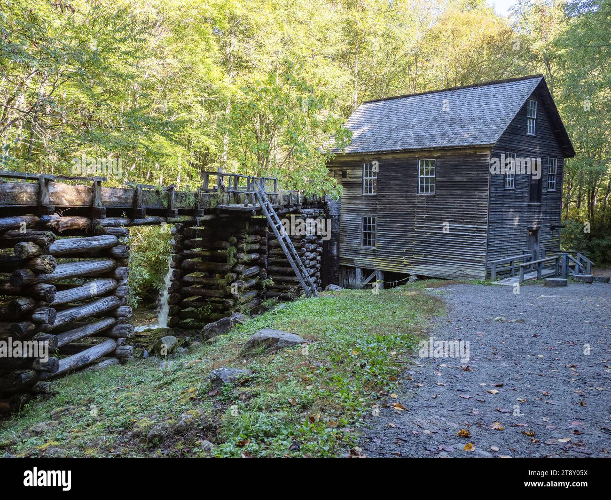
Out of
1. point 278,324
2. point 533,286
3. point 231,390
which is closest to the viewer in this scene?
point 231,390

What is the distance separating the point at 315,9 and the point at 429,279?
22.6m

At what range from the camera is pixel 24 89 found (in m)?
11.7

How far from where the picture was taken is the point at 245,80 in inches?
979

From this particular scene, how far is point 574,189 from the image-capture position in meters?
34.1

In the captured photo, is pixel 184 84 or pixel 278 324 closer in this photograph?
pixel 278 324

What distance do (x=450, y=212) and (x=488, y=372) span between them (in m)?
14.6

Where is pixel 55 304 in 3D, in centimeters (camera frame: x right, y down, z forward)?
(-457, 100, 794)

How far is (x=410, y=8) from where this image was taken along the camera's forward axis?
40.5 metres

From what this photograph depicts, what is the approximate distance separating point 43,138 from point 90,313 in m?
5.51

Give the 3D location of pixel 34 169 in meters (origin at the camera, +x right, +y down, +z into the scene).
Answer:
(-9.90, -2.95, 15.86)

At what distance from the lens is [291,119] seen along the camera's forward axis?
66.4 feet

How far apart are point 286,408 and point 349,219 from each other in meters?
20.0

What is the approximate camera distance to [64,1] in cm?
1400

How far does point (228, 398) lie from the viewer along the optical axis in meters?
6.16

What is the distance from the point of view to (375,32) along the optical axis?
3750 centimetres

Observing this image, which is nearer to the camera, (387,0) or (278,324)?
(278,324)

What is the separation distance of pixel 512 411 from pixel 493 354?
2.81 meters

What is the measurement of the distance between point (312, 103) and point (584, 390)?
16.0 m

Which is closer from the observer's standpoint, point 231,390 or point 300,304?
point 231,390

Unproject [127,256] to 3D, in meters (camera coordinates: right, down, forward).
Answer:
(-4.00, 0.14, 9.76)

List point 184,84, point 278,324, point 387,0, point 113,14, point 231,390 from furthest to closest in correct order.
point 387,0 → point 184,84 → point 113,14 → point 278,324 → point 231,390

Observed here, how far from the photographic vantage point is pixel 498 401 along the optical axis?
617 centimetres
